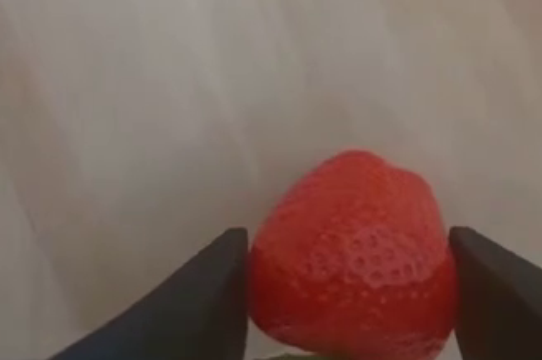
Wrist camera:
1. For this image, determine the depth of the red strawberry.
About 3.5 in
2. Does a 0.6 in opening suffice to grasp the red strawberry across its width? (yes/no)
No
